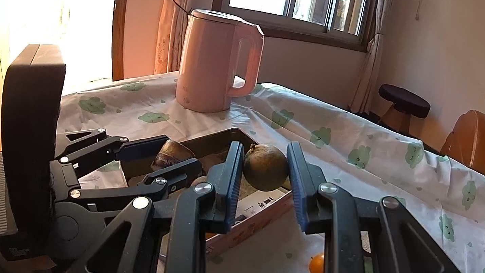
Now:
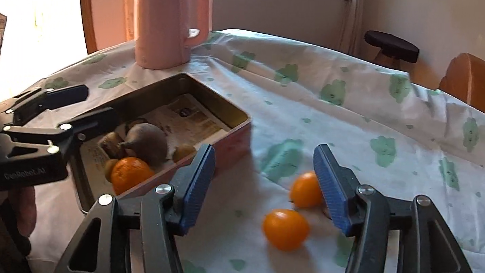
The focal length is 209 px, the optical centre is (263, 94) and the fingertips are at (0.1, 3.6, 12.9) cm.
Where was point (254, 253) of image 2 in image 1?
out of view
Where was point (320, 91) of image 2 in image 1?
[348, 154]
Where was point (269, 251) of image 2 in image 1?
out of view
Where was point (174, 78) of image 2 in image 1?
[227, 131]
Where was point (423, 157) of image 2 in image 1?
[427, 214]
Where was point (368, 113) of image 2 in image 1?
[386, 176]
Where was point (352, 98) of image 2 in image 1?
[374, 163]
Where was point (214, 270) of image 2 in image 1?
out of view
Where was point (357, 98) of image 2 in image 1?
[378, 162]
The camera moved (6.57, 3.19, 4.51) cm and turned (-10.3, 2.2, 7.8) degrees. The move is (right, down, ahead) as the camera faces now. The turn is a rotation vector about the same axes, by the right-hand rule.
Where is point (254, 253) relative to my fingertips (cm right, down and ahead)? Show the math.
Match in image 1: out of view, so can't triangulate
Estimated depth ≈ 13.6 cm
Right of the camera ≈ -0.7 cm
Down from the camera ≈ 13.2 cm
Offset = (right, down, depth) − fingertips = (-0.7, 13.2, 13.6) − (0.1, 3.6, 12.9) = (-0.8, 9.6, 0.7) cm
Between the fingers? no
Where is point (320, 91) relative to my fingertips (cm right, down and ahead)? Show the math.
Match in image 1: (348, 154)
Lens distortion: too large to triangulate
Estimated depth ≈ 35.6 cm
Right of the camera ≈ 10.0 cm
Down from the camera ≈ -0.5 cm
Offset = (right, down, depth) − fingertips = (10.0, -0.5, 35.6) − (0.1, 3.6, 12.9) = (9.9, -4.1, 22.7) cm
Between the fingers? no
